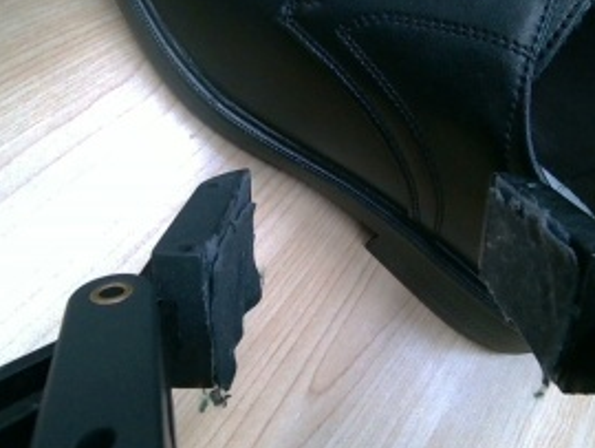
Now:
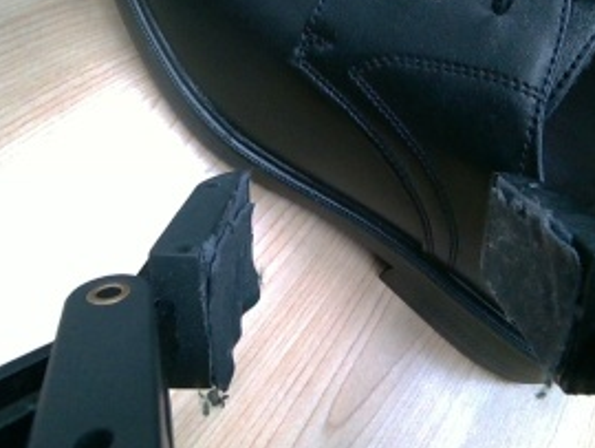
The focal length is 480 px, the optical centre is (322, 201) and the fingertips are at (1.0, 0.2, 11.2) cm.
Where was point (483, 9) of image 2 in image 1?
out of view
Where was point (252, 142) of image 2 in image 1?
[238, 106]
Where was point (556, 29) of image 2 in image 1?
out of view
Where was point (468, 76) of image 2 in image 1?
[457, 33]
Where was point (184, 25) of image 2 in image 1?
out of view
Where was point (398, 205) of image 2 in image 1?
[384, 170]
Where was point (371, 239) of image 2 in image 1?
[357, 206]
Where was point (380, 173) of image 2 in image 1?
[367, 136]
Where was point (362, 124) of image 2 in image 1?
[349, 85]
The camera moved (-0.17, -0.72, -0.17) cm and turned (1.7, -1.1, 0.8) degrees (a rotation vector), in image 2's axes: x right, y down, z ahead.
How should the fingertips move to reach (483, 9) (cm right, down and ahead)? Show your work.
Match in image 1: out of view, so can't triangulate
Depth by eye ≈ 12.5 cm
Right of the camera = (x - centre x) × depth / focal length = (483 - 322) × 12.5 / 480 = 4.2 cm
Down from the camera = (y - centre y) × depth / focal length = (9 - 201) × 12.5 / 480 = -5.0 cm
From the fingertips = (right, down, depth) - fingertips = (4.2, -5.0, 12.5) - (1.0, 0.2, 11.2) = (3.2, -5.2, 1.3) cm
Is that point where the fingertips would close? no
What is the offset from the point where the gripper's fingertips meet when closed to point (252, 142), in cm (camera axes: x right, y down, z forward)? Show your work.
Match in image 1: (238, 106)
Lens distortion: small
Without the rotation = (238, 106) rotated by (-1.7, 1.1, -0.8) degrees = (247, 122)
Shift in y = 122 - 142 = -20 px
Pixels from centre = 122 - 201 = -79 px
Depth = (focal length × move down - pixels from centre × move ahead) / shift = (480 × (-0.72) - (-79) × (-0.17)) / (-20) = (-345.6 - 13.43) / (-20) = -359.03 / (-20) = 18.0 cm
Right of the camera = (x - centre x) × depth / focal length = (252 - 322) × 18.0 / 480 = -2.6 cm
Down from the camera = (y - centre y) × depth / focal length = (142 - 201) × 18.0 / 480 = -2.2 cm
From the fingertips = (right, down, depth) - fingertips = (-2.6, -2.2, 18.0) - (1.0, 0.2, 11.2) = (-3.6, -2.4, 6.8) cm
Is that point where the fingertips would close? no
